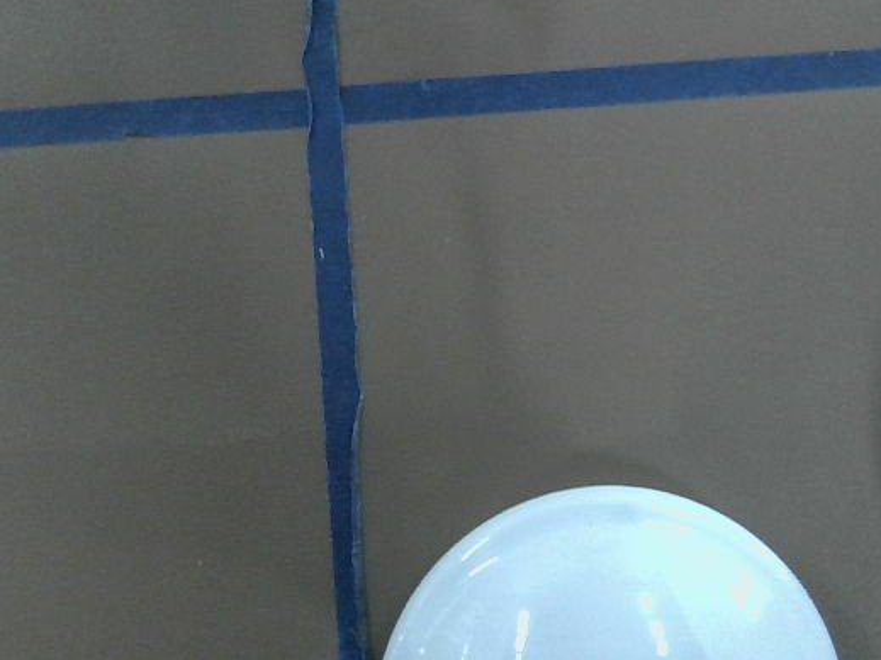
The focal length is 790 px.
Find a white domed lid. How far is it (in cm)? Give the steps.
Position in the image: (594, 601)
Edge pixels: (408, 603), (812, 603)
Size in pixels = 812 - 408 = 404 px
Actual size: about 9.3 cm
Depth = focal length * actual size / size in pixels = 790 * 9.3 / 404 = 18.2 cm
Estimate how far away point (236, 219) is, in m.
0.194
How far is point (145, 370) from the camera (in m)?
0.193
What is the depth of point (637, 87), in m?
0.196
